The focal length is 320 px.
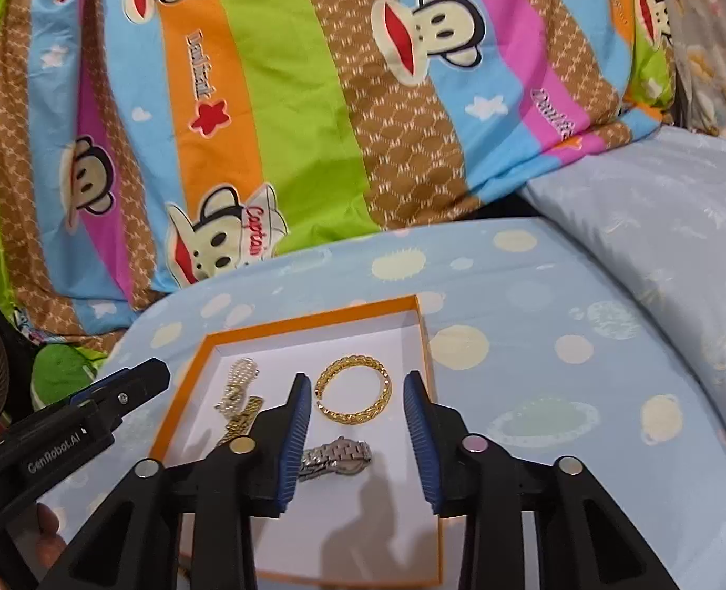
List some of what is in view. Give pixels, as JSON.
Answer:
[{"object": "gold braided open bangle", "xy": [354, 387]}, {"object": "silver link-band watch", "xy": [337, 458]}, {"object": "plain pale blue pillow", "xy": [671, 223]}]

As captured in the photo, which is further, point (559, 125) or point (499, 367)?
point (559, 125)

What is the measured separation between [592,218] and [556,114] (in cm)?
25.3

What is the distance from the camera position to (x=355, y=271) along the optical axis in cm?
36.8

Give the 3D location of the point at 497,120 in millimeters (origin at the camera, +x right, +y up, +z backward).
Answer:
(192, 249, -388)

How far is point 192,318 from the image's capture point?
385 mm

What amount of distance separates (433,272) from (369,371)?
0.443 feet

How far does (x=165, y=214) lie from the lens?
0.45 metres

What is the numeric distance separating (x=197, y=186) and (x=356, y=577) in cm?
51.2

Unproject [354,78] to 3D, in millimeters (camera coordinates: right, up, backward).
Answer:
(-12, 323, -409)

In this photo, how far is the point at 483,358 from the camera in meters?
0.22

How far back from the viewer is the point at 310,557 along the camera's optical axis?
13.9 cm

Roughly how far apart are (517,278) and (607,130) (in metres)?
0.39

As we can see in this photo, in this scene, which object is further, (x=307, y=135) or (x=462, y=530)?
(x=307, y=135)

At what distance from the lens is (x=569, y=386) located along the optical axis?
0.18 m

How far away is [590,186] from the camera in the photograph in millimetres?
312

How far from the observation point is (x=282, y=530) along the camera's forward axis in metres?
0.16

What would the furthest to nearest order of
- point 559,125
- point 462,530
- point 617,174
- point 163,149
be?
1. point 163,149
2. point 559,125
3. point 617,174
4. point 462,530
